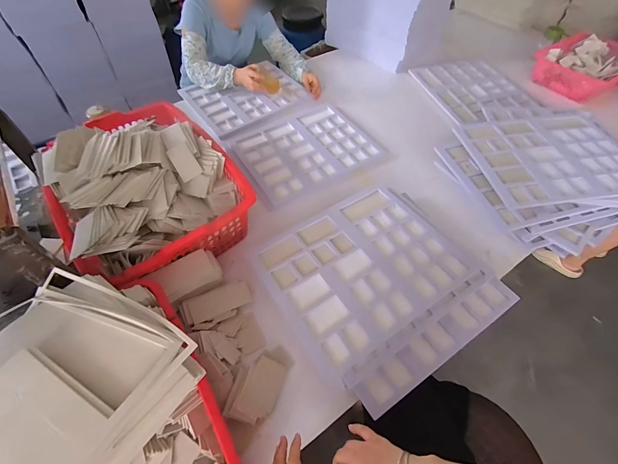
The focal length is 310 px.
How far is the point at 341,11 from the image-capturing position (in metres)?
1.373

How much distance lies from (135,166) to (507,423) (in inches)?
41.06

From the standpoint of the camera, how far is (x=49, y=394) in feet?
1.304

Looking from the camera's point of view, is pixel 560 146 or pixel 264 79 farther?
pixel 264 79

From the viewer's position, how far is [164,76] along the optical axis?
2011mm

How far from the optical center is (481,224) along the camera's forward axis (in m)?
0.848

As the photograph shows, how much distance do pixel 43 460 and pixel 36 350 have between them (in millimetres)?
137

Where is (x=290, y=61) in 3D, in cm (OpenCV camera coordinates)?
(-7.8, -72.6, 132.7)

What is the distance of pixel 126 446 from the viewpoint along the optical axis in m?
0.412

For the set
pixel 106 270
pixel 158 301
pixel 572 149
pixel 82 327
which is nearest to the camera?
pixel 82 327

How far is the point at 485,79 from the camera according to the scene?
1.274m

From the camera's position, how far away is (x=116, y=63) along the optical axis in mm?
1877

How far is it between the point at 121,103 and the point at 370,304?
2164 millimetres

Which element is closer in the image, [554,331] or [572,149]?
[572,149]

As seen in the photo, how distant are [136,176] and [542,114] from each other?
3.917ft

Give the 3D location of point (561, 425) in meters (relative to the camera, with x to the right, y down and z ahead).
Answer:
(1.022, 0.783, 1.267)

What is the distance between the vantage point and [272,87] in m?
1.132

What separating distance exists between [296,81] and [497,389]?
1.518 meters

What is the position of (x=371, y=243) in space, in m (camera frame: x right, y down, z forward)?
(0.153, 0.028, 0.759)

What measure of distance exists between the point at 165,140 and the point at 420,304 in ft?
2.394

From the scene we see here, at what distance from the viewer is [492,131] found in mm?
944

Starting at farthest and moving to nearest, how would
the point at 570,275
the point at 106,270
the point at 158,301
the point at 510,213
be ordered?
1. the point at 570,275
2. the point at 510,213
3. the point at 106,270
4. the point at 158,301

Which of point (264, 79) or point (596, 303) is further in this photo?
point (596, 303)
